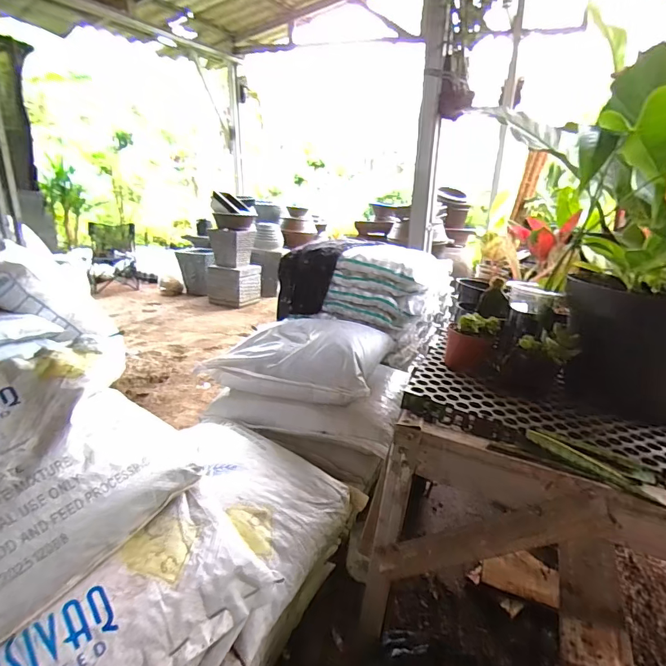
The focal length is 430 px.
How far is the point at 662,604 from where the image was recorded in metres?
1.08

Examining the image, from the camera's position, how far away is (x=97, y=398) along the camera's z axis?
606 mm

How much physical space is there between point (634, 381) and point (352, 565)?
2.271 ft

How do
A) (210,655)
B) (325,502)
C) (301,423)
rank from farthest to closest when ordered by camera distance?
(301,423) → (325,502) → (210,655)

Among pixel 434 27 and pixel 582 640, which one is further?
pixel 434 27

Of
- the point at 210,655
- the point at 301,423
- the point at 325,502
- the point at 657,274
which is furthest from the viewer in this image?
the point at 301,423

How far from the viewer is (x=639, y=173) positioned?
700 millimetres

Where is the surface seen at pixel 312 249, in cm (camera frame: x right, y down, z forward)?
(-6.5, -27.1, 139.1)

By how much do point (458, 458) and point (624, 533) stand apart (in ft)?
0.69

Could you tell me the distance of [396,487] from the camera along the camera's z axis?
63.3cm

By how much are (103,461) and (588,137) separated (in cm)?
85.4

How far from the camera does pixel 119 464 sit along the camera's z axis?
56.1cm

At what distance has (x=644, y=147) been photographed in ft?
2.18

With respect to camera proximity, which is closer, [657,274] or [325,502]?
[657,274]

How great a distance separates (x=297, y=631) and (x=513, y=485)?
0.60 m

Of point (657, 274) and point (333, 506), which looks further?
point (333, 506)

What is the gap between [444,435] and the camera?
0.59m

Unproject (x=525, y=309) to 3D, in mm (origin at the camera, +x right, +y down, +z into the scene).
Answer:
(328, -40, 728)

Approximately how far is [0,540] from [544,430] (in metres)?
0.66

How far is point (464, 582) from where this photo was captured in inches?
40.69

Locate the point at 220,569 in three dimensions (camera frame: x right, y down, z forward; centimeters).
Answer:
(-15.6, 32.6, 58.8)

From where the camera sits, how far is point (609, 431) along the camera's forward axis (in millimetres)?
604

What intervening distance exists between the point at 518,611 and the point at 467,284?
73.9 centimetres
